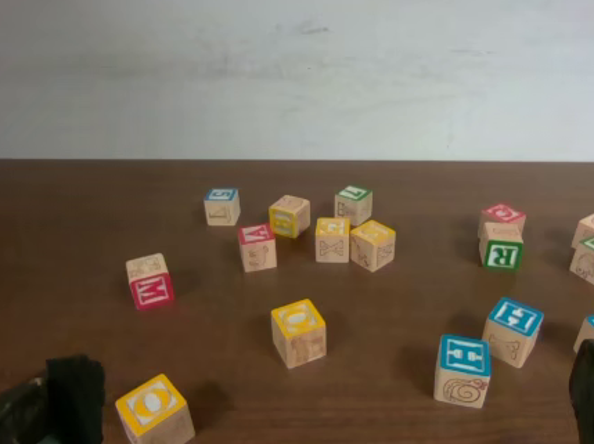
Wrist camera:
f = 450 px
Operator: Whether the cube at (151, 408) is to the gripper's right. Return a boolean.
Robot: False
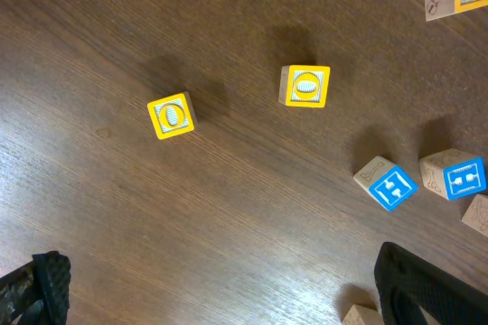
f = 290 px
Operator: Whether the cube at (382, 179) is to the gripper's right. Return a boolean.
Robot: True
